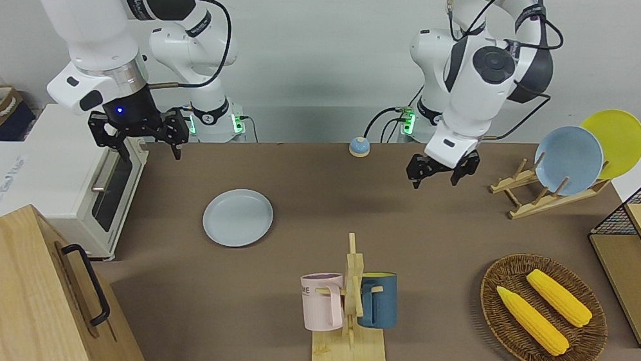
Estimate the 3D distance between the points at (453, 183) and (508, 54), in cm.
34.2
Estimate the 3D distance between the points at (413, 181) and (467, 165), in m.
0.125
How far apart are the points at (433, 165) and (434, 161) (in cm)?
1.6
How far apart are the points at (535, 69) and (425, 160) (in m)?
0.254
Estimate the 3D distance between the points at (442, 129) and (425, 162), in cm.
10.9
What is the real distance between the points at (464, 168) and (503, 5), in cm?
33.2
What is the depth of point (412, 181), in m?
0.897
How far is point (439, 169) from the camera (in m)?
0.837
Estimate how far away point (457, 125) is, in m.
0.706
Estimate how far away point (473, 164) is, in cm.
85.1
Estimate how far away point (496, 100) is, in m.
0.643
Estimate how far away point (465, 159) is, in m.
0.792
